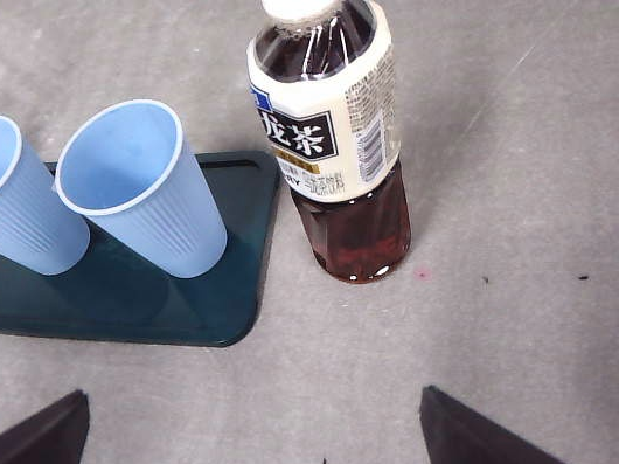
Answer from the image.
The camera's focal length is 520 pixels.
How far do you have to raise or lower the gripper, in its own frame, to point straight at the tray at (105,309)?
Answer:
Down by 9cm
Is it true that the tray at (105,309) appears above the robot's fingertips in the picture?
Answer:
Yes
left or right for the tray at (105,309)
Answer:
Left
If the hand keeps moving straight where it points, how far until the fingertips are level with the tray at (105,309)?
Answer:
25cm
